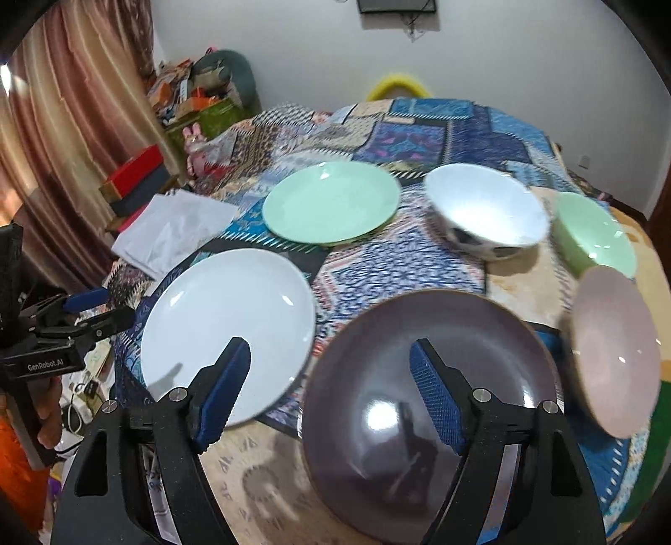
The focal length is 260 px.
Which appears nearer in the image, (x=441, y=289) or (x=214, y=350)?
(x=441, y=289)

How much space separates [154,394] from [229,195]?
63.1cm

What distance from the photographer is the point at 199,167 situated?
878 mm

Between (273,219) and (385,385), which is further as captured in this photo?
(273,219)

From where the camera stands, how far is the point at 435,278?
22.0 centimetres

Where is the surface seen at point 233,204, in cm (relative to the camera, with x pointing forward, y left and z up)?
(67.3, 26.4, 20.8)

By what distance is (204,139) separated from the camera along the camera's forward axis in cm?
84.2

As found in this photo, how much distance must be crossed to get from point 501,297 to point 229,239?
13.11 inches

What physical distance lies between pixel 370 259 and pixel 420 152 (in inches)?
16.10

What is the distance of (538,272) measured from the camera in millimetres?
207

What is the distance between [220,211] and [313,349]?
0.529 metres

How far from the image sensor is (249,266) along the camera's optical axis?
0.903 ft

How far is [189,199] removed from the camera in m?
0.667

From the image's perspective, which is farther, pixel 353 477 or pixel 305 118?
pixel 305 118

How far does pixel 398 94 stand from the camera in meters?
1.150

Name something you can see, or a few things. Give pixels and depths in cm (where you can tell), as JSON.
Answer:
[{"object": "white spotted bowl", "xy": [486, 210], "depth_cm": 26.7}, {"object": "folded white cloth", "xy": [176, 231], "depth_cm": 63.1}, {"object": "pink bowl", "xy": [612, 348]}, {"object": "white plate", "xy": [230, 331]}, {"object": "green plate", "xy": [331, 208], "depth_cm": 33.6}, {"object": "green bowl", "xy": [591, 235]}]

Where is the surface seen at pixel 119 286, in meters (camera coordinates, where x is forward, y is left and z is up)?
(0.516, 0.546, -0.020)

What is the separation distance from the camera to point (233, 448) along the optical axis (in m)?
0.162
